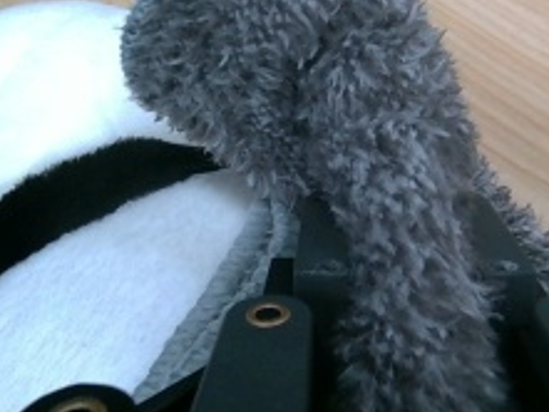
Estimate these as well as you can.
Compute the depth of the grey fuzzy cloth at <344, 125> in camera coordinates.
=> about 8.8cm
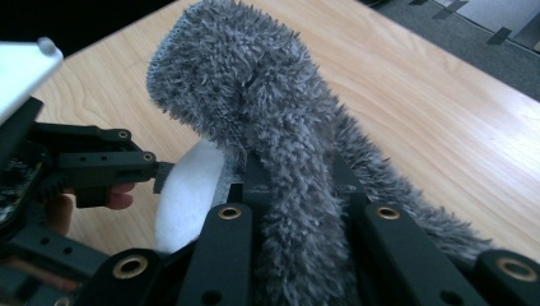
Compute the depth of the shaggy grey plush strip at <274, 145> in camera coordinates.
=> about 8.4cm
